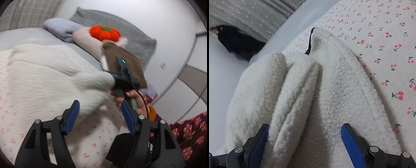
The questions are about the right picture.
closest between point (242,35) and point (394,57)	Point (394,57)
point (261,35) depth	2.3 meters
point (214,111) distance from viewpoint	1.3 meters
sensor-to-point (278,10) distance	2.0 meters
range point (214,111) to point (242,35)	1.6 meters
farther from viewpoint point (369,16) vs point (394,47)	Point (369,16)
